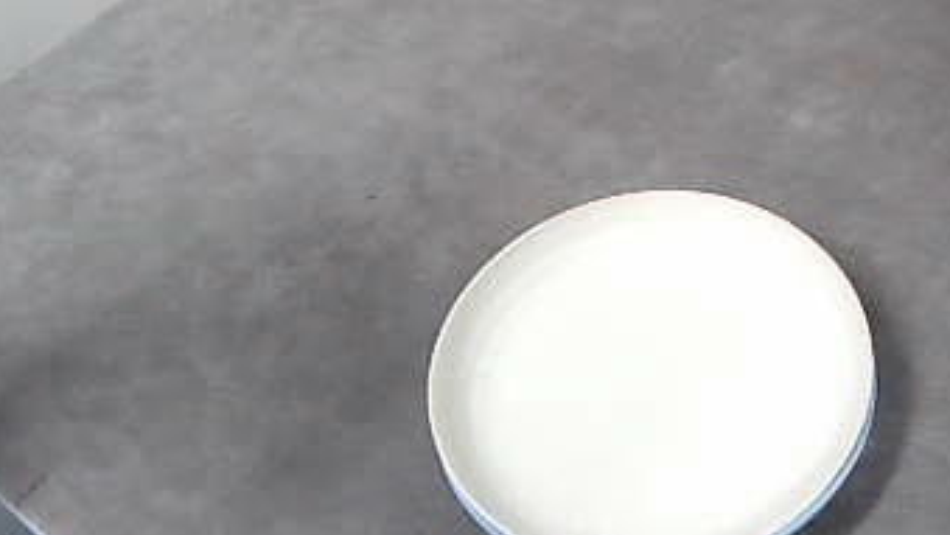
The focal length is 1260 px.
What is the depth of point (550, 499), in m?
0.554
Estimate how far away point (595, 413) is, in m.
0.580
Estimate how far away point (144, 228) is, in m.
0.747
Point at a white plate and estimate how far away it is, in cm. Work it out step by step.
Location: (654, 371)
Edges: (430, 385), (872, 385)
Apparent span = 872 - 430 = 442 px
Real span ≈ 20.3 cm
Distance = focal length · real span / apparent span = 1260 · 20.3 / 442 = 57.9 cm
